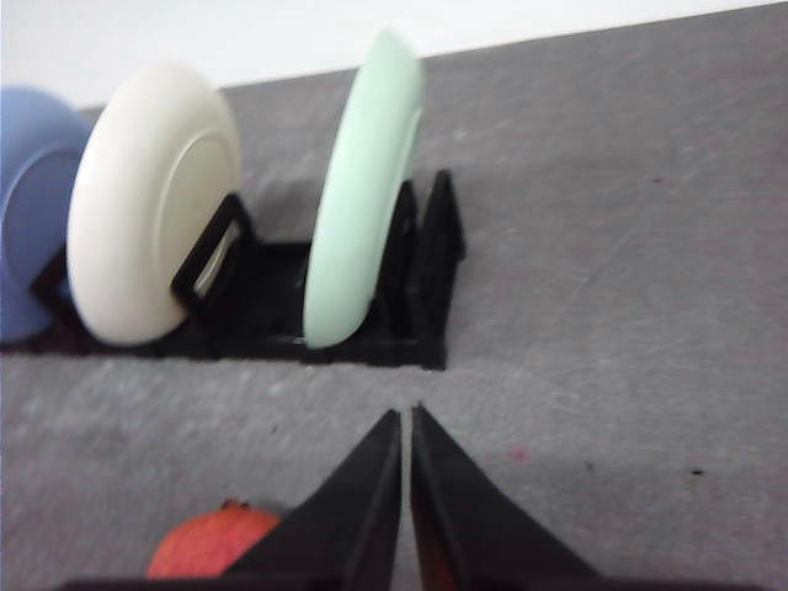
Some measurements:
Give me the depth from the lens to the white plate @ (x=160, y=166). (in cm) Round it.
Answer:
33 cm
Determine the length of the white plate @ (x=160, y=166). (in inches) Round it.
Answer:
7 in
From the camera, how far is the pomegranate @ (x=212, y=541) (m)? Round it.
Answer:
0.25 m
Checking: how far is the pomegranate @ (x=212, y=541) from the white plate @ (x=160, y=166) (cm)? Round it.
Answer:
21 cm
